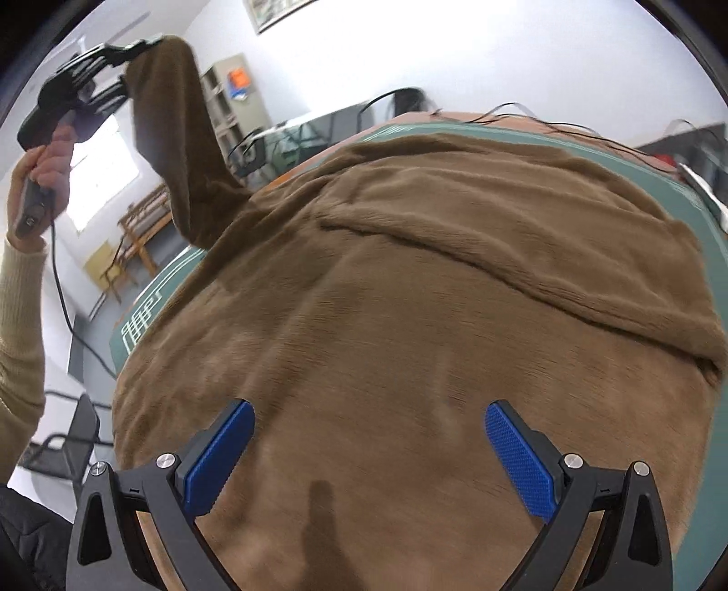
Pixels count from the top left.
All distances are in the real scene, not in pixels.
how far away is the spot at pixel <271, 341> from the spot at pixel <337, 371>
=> Approx. 0.07 metres
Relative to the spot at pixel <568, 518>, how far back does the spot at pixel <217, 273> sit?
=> Approx. 0.25 metres
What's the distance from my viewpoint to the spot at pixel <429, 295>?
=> Approx. 0.19 metres
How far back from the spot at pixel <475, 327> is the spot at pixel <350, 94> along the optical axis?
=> Approx. 1.76 metres
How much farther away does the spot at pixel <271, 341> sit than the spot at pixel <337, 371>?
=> Approx. 0.03 metres
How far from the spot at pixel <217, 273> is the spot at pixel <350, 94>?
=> Approx. 2.59 metres
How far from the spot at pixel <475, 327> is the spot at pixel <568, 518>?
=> Approx. 0.14 metres
